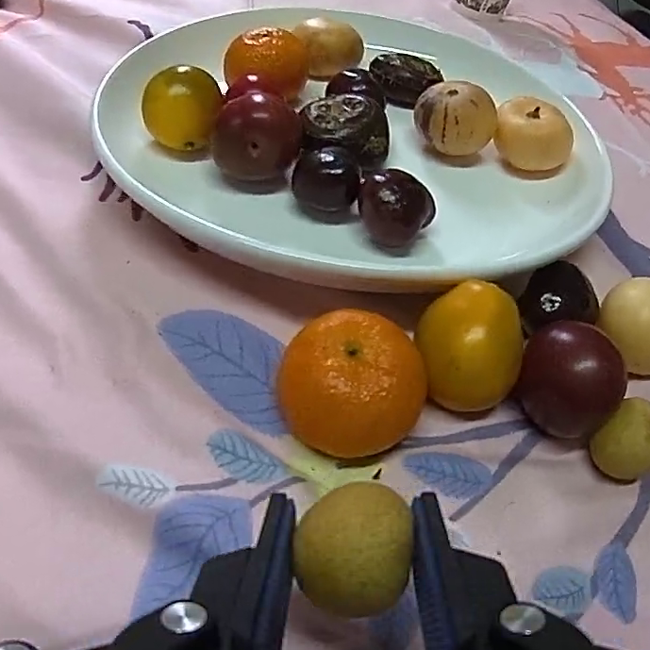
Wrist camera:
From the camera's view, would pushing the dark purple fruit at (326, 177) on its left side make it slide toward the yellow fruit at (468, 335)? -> Yes
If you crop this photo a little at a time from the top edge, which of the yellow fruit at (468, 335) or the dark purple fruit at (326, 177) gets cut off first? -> The dark purple fruit
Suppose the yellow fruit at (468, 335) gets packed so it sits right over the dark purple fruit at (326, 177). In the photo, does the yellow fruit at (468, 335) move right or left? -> Left
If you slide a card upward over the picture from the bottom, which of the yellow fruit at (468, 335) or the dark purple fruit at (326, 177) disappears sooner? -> The yellow fruit
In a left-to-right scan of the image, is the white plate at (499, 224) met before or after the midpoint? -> After
